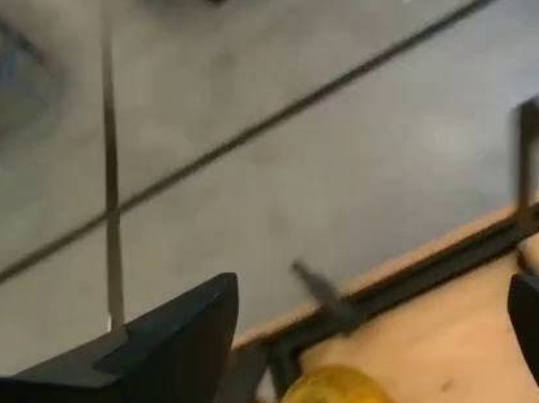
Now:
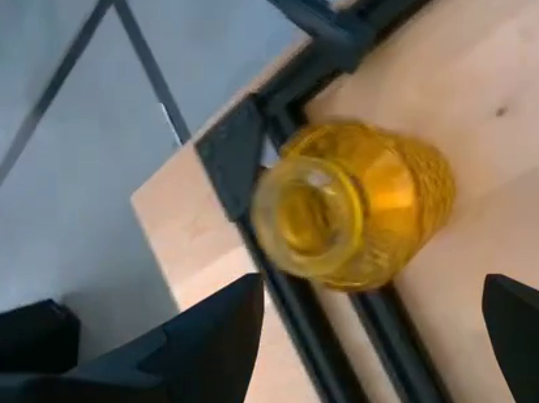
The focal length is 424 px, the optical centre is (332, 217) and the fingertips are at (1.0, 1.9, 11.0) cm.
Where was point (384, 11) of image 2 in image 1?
[377, 301]
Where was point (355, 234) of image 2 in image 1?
out of view
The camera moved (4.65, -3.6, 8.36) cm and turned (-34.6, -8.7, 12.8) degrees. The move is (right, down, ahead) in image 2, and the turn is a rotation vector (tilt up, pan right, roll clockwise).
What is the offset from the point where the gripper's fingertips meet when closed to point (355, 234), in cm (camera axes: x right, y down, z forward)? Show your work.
In image 1: out of view, so can't triangulate
Estimated depth ≈ 14.9 cm
Right of the camera = (x - centre x) · depth / focal length = (355 - 332) · 14.9 / 424 = 0.8 cm
Down from the camera = (y - centre y) · depth / focal length = (234 - 217) · 14.9 / 424 = 0.6 cm
From the fingertips = (right, down, depth) - fingertips = (0.8, 0.6, 14.9) - (1.0, 1.9, 11.0) = (-0.2, -1.3, 3.9) cm
If I closed now, would that point be between the fingertips? no
